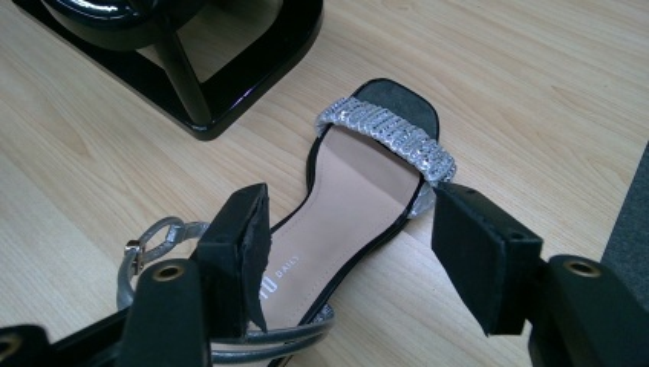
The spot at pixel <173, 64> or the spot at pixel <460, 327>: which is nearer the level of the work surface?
the spot at pixel <460, 327>
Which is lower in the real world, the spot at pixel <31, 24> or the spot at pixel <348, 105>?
the spot at pixel <31, 24>
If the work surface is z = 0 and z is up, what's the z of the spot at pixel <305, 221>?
3.3 centimeters
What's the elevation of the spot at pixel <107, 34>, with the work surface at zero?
9.6 centimeters
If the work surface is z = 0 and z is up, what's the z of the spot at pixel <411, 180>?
1.7 centimeters
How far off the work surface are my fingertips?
11.2 centimeters
